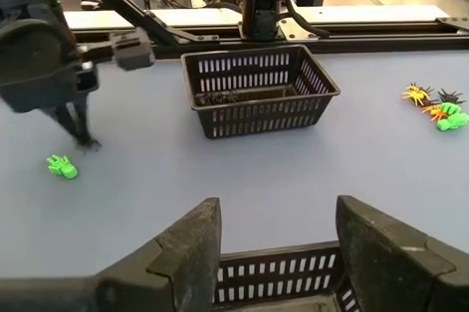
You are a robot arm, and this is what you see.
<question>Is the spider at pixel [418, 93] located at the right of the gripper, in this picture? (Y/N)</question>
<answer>Y</answer>
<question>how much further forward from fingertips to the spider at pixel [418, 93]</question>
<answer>330 mm</answer>
